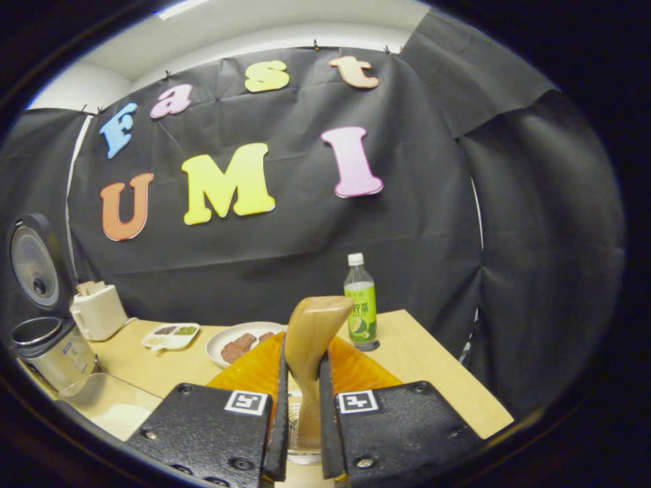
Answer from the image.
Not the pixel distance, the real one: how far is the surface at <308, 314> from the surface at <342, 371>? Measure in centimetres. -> 3.8 cm.
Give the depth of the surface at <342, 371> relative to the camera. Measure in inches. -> 3.5 in.
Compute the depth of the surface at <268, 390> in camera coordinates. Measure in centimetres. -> 6.8 cm.
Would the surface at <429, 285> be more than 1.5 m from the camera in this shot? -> No.
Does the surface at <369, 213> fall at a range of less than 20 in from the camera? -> No.
